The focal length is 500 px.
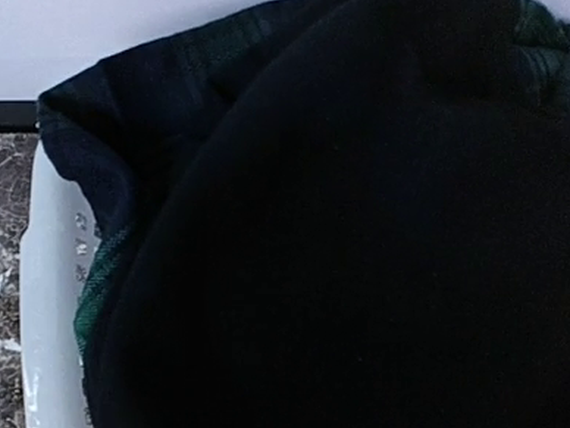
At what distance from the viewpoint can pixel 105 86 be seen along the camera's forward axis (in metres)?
0.165

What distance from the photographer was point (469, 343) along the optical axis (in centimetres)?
11.5

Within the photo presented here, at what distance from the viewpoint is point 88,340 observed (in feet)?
0.479

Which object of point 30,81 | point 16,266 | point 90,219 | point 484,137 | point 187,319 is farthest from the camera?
point 30,81

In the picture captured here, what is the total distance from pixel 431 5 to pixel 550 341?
0.103 meters

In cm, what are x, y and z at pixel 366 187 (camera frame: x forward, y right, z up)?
(12.8, 2.1, 0.7)

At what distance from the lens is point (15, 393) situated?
0.774 ft

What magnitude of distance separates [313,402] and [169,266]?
4.5 cm

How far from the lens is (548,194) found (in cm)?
13.0

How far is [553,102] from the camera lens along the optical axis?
0.188 metres

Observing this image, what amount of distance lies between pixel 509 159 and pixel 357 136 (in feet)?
0.145

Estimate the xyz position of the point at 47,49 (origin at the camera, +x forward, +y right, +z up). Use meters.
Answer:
(0.260, -0.136, 0.098)

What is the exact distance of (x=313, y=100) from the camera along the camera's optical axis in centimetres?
12.9

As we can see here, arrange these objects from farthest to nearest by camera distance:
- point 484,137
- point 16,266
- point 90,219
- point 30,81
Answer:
point 30,81 → point 16,266 → point 90,219 → point 484,137

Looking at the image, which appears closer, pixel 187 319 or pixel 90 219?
pixel 187 319

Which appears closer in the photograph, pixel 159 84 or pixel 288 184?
pixel 288 184

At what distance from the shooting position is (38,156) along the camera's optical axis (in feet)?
0.566

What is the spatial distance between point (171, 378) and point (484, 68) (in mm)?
135

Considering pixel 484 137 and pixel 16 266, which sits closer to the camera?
pixel 484 137

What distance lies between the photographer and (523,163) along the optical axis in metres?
0.132

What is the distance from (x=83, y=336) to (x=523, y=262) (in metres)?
0.133

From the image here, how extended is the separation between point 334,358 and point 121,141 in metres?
0.102

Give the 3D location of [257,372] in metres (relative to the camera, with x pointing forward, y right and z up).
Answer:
(0.109, -0.006, -0.035)
